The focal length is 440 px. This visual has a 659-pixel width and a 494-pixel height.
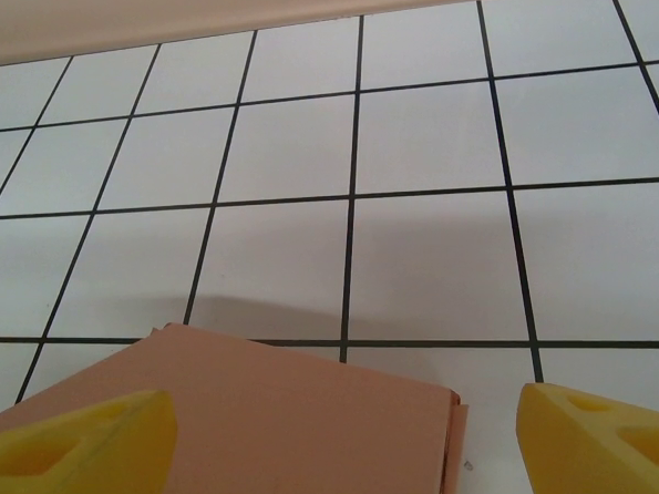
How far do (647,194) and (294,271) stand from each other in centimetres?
21.5

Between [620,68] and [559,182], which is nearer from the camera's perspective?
[559,182]

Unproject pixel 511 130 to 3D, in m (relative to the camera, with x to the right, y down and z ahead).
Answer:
(0.123, -0.079, 0.294)

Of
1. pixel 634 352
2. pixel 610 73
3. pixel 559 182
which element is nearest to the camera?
pixel 634 352

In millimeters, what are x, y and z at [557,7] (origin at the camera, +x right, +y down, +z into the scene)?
(182, -192, 345)

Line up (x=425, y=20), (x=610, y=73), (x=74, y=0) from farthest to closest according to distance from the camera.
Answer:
(x=74, y=0) → (x=425, y=20) → (x=610, y=73)

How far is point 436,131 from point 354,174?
0.217 feet

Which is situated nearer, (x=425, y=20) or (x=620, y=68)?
(x=620, y=68)

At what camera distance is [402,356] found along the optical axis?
0.234m

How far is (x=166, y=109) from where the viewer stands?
378 millimetres

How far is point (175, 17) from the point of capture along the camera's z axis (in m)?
0.435

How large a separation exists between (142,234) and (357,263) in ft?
0.519

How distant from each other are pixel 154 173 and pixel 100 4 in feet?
0.747

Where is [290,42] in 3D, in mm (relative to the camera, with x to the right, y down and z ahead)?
(-34, -182, 389)

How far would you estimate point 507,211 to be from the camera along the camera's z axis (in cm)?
26.5

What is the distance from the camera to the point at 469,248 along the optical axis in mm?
258

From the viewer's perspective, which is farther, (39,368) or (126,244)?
(126,244)

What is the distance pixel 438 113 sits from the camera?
31.4 centimetres

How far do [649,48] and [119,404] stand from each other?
1.271 feet

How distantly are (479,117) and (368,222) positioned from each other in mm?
112

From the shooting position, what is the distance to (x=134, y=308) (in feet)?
0.928

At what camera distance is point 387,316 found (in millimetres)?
247

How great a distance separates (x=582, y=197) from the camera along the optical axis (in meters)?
0.259
